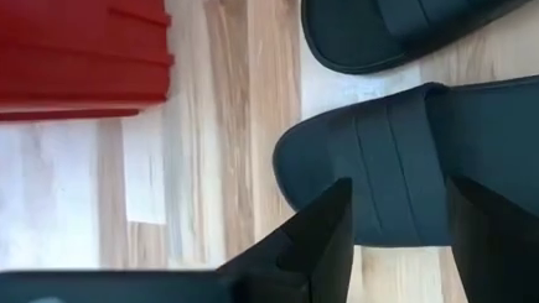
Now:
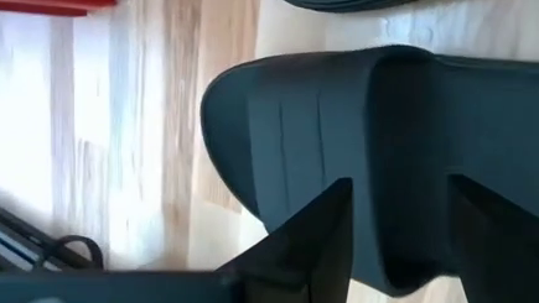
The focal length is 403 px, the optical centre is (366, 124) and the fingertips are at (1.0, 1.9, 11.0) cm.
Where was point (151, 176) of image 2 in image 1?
[213, 236]
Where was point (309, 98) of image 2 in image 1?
[379, 127]
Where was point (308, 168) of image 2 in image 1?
[391, 181]
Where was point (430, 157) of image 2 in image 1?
[460, 154]
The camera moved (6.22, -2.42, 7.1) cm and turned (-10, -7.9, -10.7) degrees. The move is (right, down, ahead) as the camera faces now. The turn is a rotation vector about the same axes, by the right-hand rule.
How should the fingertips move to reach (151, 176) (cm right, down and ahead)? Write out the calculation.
Same point in image 1: (213, 236)
Lens distortion: small
Corrected for the turn = (213, 236) rotated by (10, 7.9, 10.7) degrees = (266, 137)
Shift in x = 266 - 151 = 115 px
Pixels from centre = 266 - 366 = -100 px
Depth = (focal length * move right - pixels from centre * move ahead) / shift = (403 * 6.22 - (-100) * 7.1) / 115 = (2506.66 - (-710)) / 115 = 3216.66 / 115 = 28.0 cm
Right of the camera ~ -15.1 cm
Down from the camera ~ 3.6 cm
From the fingertips = (right, down, depth) - fingertips = (-15.1, 3.6, 28.0) - (1.0, 1.9, 11.0) = (-16.1, 1.7, 17.0) cm
Between the fingers? no
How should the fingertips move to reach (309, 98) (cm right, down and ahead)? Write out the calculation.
Same point in image 1: (379, 127)
Lens distortion: small
Corrected for the turn = (379, 127) rotated by (10, 7.9, 10.7) degrees = (441, 64)
Shift in x = 441 - 309 = 132 px
Pixels from centre = 441 - 366 = 75 px
Depth = (focal length * move right - pixels from centre * move ahead) / shift = (403 * 6.22 - 75 * 7.1) / 132 = (2506.66 - 532.5) / 132 = 1974.16 / 132 = 15.0 cm
Right of the camera = (x - centre x) * depth / focal length = (309 - 366) * 15.0 / 403 = -2.1 cm
Down from the camera = (y - centre y) * depth / focal length = (98 - 124) * 15.0 / 403 = -1.0 cm
From the fingertips = (right, down, depth) - fingertips = (-2.1, -1.0, 15.0) - (1.0, 1.9, 11.0) = (-3.1, -2.9, 4.0) cm
Between the fingers? no
